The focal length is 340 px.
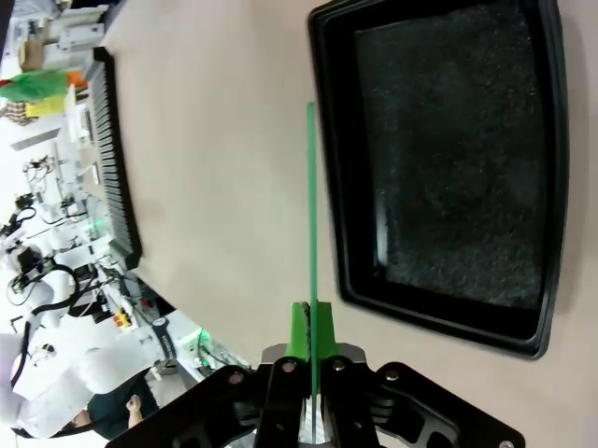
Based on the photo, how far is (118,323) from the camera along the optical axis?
1947 millimetres

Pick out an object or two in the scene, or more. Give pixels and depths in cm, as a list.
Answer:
- tray [550,187]: 12.2 cm

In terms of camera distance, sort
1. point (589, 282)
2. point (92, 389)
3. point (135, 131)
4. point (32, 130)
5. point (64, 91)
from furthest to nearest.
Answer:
point (32, 130), point (64, 91), point (92, 389), point (135, 131), point (589, 282)

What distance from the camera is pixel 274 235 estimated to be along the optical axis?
313mm

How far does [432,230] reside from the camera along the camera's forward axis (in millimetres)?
179

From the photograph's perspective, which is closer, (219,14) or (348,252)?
(348,252)

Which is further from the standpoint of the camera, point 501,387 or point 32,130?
point 32,130

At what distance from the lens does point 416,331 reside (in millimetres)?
222

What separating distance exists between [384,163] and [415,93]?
4.6cm

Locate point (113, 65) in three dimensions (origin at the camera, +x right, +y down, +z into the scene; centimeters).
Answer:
(-38.2, -34.0, 55.6)

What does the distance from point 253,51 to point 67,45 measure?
5.13 meters

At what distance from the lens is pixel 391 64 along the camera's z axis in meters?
0.17

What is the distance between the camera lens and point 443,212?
17.1 centimetres

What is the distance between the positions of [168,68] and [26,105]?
4527 millimetres

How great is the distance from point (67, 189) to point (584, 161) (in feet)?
14.97

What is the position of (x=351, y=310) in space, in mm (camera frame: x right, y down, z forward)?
(42, 64, 264)

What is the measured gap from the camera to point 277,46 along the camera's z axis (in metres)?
0.24

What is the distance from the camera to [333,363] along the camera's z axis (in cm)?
10.5
